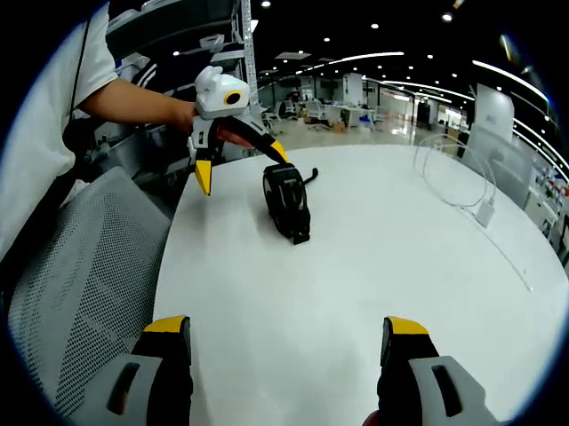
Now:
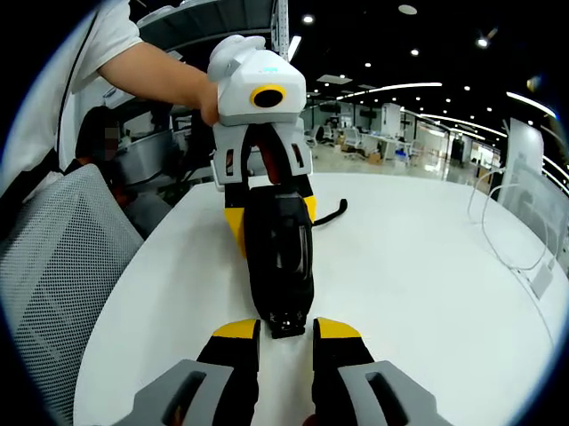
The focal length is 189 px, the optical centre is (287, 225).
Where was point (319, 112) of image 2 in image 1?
[279, 88]
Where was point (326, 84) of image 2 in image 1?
[285, 61]
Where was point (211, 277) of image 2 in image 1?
[241, 228]
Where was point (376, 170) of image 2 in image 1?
[341, 140]
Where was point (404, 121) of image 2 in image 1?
[366, 88]
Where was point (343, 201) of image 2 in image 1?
[315, 169]
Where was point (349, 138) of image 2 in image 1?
[312, 110]
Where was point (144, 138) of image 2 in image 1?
[122, 141]
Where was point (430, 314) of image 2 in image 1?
[382, 230]
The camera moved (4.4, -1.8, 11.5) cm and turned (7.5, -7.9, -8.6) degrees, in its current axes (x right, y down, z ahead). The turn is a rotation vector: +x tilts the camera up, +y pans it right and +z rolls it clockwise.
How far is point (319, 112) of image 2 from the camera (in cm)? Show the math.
Match in image 1: (279, 88)
Lens distortion: too large to triangulate
Depth ≈ 476.4 cm
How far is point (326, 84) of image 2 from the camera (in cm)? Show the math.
Match in image 1: (285, 61)
Lens distortion: too large to triangulate
Depth ≈ 420.3 cm
